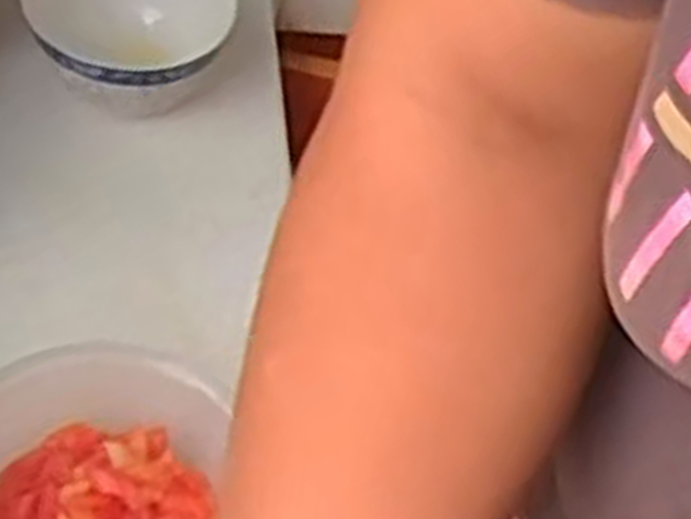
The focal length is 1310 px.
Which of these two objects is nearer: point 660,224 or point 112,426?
point 660,224

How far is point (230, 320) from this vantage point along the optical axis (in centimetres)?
63.4

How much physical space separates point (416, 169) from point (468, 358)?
0.051 metres

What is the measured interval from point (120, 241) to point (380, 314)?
33.6cm

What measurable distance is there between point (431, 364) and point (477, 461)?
0.096 ft

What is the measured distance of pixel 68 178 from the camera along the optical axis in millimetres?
672

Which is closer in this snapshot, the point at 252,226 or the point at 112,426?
the point at 112,426

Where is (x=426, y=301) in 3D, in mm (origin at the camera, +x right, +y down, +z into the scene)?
(20, 11, 339)

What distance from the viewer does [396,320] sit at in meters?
0.339

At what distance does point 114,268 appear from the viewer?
642mm

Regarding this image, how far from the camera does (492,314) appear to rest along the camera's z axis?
1.121ft

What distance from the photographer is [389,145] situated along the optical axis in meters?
0.331

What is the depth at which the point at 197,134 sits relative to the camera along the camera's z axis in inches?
27.65

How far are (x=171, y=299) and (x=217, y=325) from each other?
0.026 meters

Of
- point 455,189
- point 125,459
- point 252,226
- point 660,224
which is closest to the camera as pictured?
point 660,224

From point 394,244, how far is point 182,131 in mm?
386

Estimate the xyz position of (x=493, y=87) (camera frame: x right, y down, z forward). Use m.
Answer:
(0.036, -0.042, 0.320)

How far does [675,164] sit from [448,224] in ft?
0.235

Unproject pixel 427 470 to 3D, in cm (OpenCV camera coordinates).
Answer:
(2.1, 5.5, 34.5)

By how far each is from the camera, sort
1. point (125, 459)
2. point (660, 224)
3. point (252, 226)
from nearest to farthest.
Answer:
point (660, 224)
point (125, 459)
point (252, 226)

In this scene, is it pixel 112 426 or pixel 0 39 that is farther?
pixel 0 39

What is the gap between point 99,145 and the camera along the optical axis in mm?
686

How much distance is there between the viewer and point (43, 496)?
0.533 m
